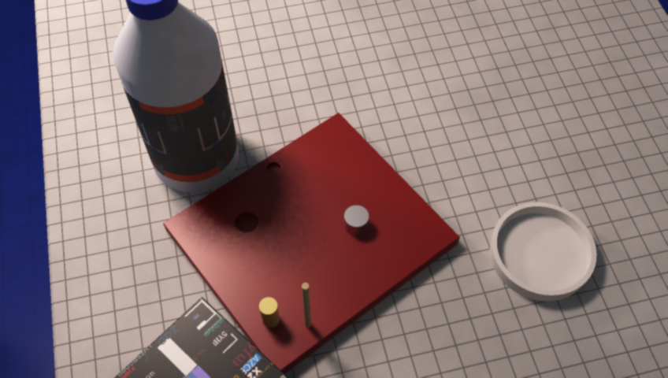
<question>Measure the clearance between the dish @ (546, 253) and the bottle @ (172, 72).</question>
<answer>0.200 metres</answer>
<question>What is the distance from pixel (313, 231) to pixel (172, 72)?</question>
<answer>0.155 metres</answer>
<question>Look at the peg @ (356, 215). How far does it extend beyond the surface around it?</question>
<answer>0.014 metres</answer>
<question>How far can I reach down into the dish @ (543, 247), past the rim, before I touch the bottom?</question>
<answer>0.010 metres</answer>
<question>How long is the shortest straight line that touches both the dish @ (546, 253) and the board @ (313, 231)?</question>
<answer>0.022 metres</answer>
